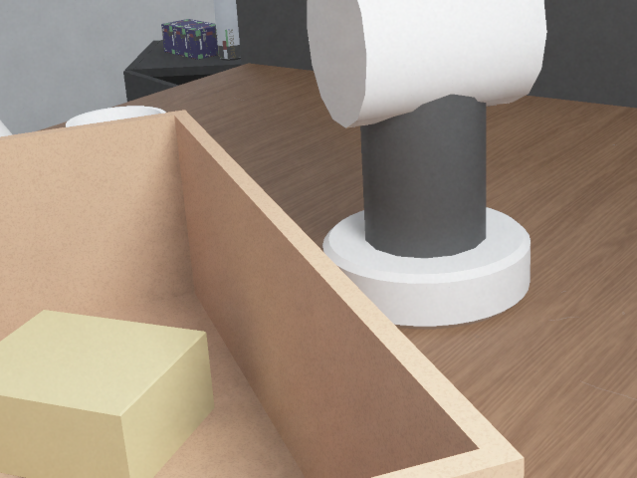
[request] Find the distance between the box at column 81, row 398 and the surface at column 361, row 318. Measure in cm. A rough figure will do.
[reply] 16
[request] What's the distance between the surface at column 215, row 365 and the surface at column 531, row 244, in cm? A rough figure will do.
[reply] 25
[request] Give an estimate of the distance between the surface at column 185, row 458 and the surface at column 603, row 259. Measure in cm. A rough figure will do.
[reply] 33
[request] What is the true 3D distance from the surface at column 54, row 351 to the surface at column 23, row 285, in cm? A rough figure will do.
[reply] 13
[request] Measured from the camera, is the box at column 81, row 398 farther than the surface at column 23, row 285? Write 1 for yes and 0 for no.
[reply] 0
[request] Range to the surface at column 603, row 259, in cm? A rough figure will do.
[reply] 67
